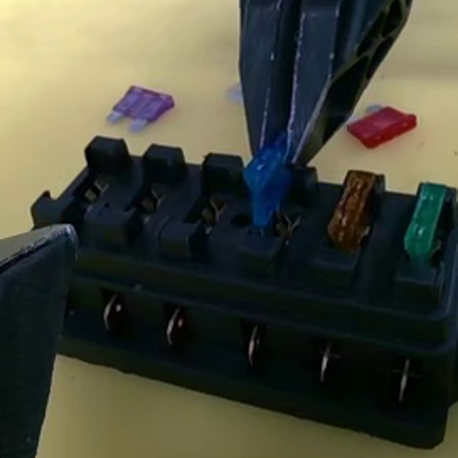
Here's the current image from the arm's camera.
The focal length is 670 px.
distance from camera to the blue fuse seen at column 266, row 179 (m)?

The z-distance from the camera to the blue fuse seen at column 266, row 179 is 0.13 m.

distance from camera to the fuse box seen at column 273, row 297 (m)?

The z-distance from the camera to the fuse box seen at column 273, row 297 is 0.13 m.

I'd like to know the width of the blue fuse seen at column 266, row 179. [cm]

To fit around the blue fuse seen at column 266, row 179, the fingers should spread 1 cm.

